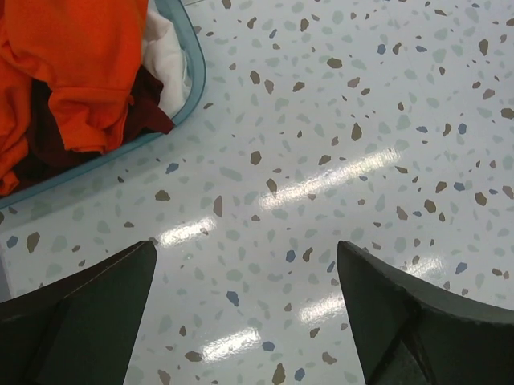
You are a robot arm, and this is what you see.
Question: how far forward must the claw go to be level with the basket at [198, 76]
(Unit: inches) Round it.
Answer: 10 inches

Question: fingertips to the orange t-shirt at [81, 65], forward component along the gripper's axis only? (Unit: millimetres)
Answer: 198 millimetres

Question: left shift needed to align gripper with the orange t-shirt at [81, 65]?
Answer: yep

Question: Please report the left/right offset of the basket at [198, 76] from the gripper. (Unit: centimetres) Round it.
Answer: left 6 centimetres

